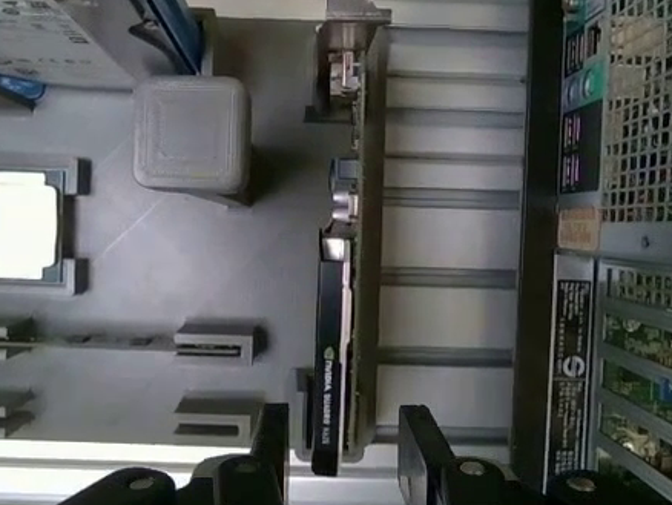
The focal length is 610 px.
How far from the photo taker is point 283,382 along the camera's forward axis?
295 millimetres

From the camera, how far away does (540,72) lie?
0.280 meters

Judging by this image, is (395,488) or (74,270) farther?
(395,488)

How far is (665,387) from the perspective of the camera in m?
0.181

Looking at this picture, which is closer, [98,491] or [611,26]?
[98,491]

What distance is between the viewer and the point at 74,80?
263 mm

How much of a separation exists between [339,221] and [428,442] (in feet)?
0.340

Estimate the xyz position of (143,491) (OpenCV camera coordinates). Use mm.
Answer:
(-32, 40, 101)

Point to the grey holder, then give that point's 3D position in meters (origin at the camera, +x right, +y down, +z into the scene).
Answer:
[118, 321], at (-0.105, 0.033, 0.288)

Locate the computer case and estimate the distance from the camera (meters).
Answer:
[671,94], 0.200 meters

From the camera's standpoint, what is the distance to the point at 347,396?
22.4 centimetres

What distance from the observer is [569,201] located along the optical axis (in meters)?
0.271

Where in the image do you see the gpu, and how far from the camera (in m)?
[341, 307], 0.220 m

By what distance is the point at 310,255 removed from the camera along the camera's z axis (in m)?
0.293

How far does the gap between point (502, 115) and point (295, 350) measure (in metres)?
0.153

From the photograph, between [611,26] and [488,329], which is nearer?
[611,26]

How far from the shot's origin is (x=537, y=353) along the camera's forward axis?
289 millimetres

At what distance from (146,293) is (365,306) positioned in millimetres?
105

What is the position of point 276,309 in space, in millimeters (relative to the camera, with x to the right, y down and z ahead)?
(-29, 27, 293)

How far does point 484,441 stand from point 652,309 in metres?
0.119
